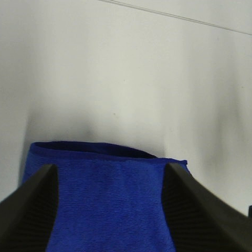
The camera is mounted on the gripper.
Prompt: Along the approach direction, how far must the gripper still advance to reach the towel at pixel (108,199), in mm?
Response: around 82 mm

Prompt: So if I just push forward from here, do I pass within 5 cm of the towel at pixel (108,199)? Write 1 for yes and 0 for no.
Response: 0

